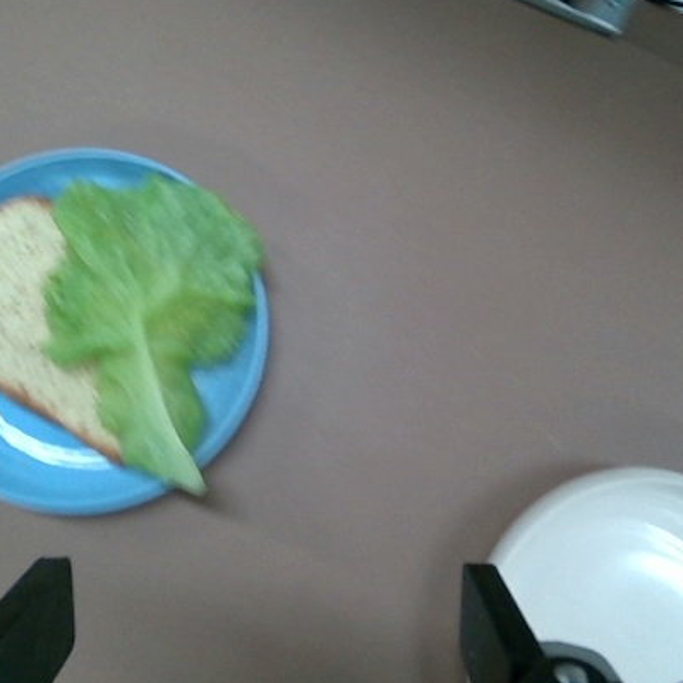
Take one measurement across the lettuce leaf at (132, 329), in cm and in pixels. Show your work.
Real span ≈ 13.6 cm
Edges: (106, 428), (173, 183)
Span in the image = sqrt((173 - 106)^2 + (428 - 183)^2) = 254 px
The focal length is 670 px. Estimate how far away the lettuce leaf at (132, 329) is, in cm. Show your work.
Distance from the camera = focal length * real span / span in the image = 670 * 13.6 / 254 = 35.9 cm
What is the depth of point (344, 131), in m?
0.42
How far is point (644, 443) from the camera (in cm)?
39.3
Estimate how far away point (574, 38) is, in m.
0.44
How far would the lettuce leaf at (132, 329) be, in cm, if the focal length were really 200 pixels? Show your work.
Distance from the camera = focal length * real span / span in the image = 200 * 13.6 / 254 = 10.7 cm
